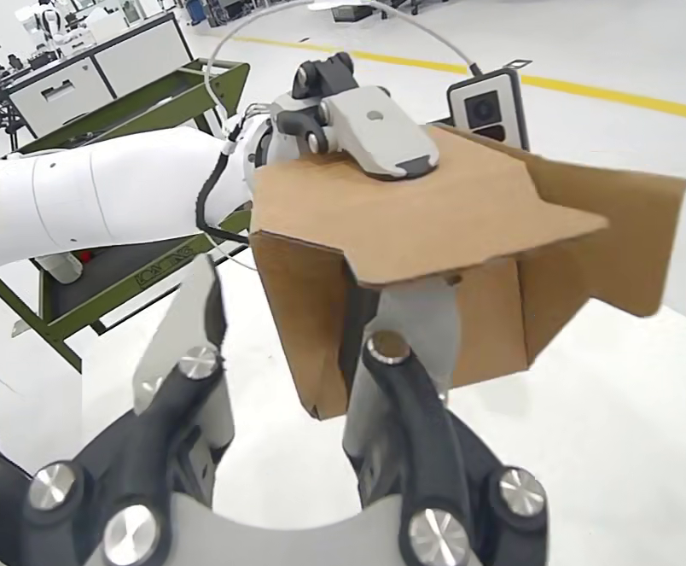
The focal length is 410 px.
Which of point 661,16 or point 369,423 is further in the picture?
point 661,16

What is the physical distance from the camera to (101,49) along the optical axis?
138.9cm

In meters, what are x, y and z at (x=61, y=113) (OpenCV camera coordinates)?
(-1.112, -0.666, 1.441)

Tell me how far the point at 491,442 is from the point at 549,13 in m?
3.457

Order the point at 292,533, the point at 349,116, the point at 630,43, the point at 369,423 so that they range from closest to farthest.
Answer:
the point at 292,533
the point at 369,423
the point at 349,116
the point at 630,43

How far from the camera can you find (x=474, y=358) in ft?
0.482

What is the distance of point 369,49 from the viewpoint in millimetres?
3355

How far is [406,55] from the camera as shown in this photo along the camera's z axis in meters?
3.003

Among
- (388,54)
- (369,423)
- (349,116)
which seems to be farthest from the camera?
(388,54)

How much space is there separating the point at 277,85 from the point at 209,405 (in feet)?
11.856

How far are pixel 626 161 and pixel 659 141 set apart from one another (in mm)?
180

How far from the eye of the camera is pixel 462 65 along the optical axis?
2560 mm

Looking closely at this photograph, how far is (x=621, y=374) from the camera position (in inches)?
14.41

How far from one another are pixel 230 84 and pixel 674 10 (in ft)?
9.377

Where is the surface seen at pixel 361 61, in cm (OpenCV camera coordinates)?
(13.7, -182.1, 322.5)

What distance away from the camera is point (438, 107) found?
7.418 ft

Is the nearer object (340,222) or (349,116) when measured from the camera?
(340,222)

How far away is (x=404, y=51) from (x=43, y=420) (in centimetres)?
325.5

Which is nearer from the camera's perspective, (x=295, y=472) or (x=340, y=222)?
(x=340, y=222)

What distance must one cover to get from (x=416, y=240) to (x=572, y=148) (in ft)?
6.217

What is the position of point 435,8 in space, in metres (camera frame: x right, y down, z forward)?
(0.863, -2.569, 3.671)

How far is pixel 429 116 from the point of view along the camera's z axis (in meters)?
2.223

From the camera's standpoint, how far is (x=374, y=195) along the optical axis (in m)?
0.118
